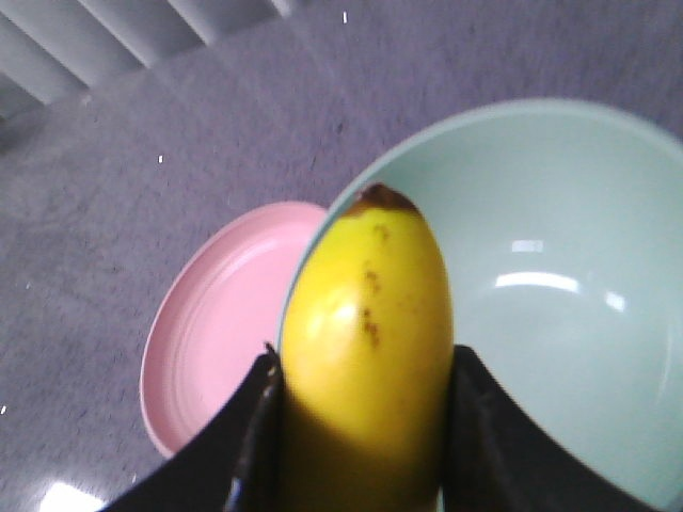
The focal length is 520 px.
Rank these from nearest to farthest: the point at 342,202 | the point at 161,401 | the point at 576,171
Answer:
the point at 576,171 → the point at 342,202 → the point at 161,401

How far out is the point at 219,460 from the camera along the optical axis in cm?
7.5

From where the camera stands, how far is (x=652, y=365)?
23.8 centimetres

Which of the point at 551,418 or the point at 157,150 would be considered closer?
the point at 551,418

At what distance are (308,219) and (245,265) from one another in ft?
0.262

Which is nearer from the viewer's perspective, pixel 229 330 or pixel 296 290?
pixel 296 290

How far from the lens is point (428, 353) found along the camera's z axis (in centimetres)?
9.9

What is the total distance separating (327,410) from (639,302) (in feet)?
0.687

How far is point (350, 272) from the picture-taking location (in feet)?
0.340

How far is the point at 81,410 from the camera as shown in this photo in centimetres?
47.6

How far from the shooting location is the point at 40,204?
31.54 inches

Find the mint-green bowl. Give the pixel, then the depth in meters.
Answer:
[555, 289], 0.287 meters

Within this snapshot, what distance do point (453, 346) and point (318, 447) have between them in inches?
1.31

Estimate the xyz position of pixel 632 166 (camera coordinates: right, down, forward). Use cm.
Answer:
(12.3, -3.3, 22.6)

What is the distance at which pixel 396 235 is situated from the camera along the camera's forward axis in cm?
10.6

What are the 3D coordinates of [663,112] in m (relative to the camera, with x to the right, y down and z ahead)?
(0.199, -0.083, 0.330)

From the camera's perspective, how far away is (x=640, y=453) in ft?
0.728

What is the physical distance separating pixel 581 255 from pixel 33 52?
37.14 inches

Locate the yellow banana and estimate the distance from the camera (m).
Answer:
(368,309), 0.098 m
